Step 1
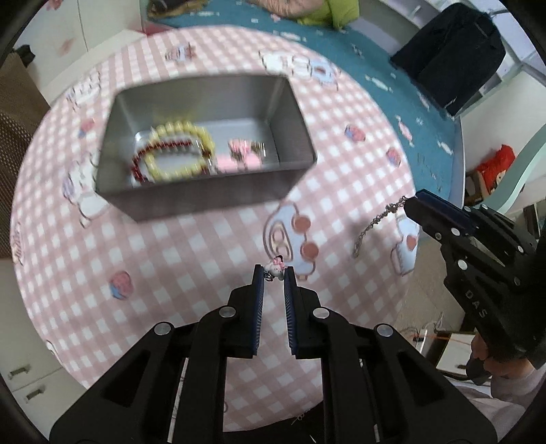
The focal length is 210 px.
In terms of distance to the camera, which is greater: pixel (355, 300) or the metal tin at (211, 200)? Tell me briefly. Pixel (355, 300), by depth.
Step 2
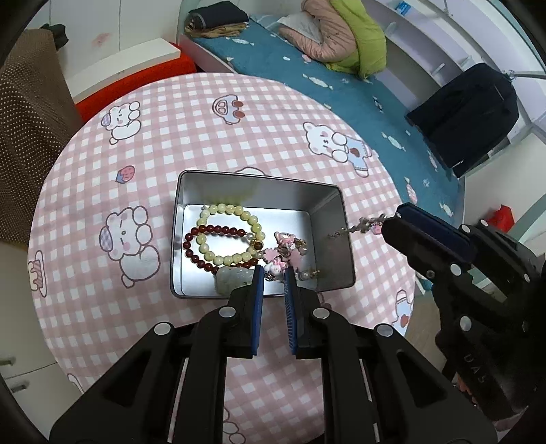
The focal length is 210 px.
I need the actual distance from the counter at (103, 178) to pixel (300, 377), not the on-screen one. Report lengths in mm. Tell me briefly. The distance is about 315 mm.
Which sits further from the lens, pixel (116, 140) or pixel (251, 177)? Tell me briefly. Pixel (116, 140) is the farther one.
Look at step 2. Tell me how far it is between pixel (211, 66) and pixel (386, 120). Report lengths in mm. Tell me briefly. 998 mm or so.
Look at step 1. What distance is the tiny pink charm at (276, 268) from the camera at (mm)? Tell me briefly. Maybe 128 mm.
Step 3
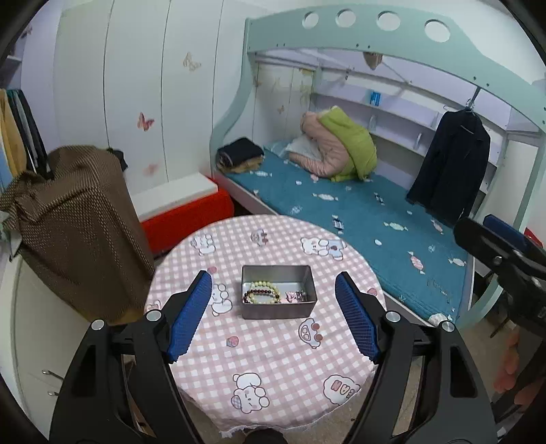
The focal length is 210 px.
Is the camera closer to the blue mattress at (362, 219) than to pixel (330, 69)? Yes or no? yes
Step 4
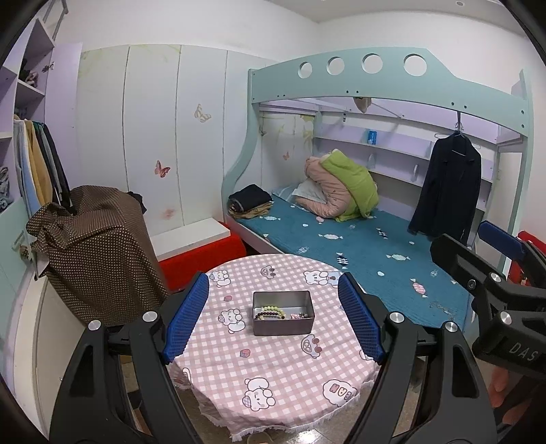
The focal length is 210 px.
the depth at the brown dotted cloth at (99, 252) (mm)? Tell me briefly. Looks like 592 mm.
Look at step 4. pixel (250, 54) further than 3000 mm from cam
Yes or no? no
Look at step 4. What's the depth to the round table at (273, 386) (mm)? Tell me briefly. 330 mm, roughly.
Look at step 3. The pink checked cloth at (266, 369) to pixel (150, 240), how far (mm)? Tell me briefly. It comes to 1152 mm.
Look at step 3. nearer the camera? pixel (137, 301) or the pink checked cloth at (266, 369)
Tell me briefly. Looks like the pink checked cloth at (266, 369).
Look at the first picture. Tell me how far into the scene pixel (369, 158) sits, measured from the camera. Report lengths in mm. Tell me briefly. It's 232 mm away.
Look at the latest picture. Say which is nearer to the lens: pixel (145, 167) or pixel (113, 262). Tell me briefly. It's pixel (113, 262).
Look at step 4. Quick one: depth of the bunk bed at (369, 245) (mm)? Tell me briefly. 1320 mm from the camera.
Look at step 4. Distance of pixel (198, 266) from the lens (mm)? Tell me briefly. Estimated at 1399 mm.
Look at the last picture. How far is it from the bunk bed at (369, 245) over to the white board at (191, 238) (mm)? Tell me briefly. Approximately 1261 mm.
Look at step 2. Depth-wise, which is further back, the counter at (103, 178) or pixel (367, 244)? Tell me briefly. It would be pixel (367, 244).
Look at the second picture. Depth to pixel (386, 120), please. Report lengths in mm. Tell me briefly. Maybe 981 mm.
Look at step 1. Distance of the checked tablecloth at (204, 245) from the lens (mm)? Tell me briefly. It's about 163 mm away.
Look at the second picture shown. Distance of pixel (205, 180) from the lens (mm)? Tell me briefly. It's 162 mm away.
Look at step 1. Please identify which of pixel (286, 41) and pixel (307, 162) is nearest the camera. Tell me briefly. The nearer one is pixel (307, 162).
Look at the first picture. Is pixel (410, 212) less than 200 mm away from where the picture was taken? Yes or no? yes
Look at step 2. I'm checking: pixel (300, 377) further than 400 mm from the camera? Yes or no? no
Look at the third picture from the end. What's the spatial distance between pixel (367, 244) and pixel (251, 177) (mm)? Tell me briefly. About 188 mm apart.
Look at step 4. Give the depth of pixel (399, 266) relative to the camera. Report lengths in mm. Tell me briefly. Pixel (399, 266) sits about 1099 mm away.
